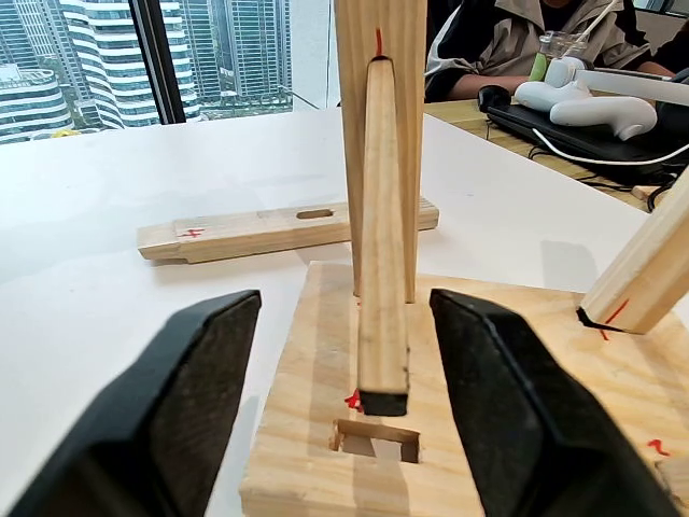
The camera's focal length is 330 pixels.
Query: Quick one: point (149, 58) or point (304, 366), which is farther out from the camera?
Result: Point (149, 58)
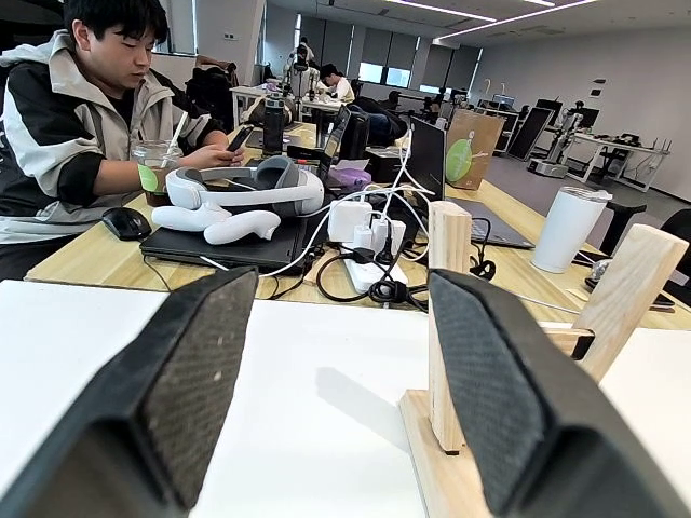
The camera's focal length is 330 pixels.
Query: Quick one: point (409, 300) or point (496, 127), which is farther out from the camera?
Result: Point (496, 127)
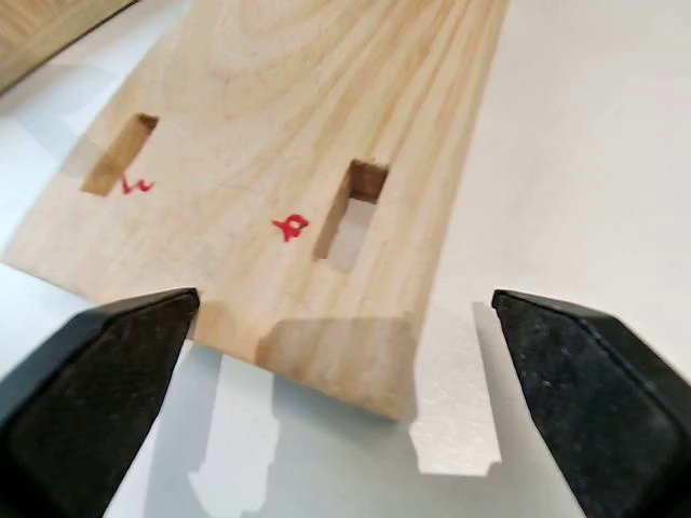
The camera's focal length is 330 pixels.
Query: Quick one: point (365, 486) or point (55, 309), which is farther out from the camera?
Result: Point (55, 309)
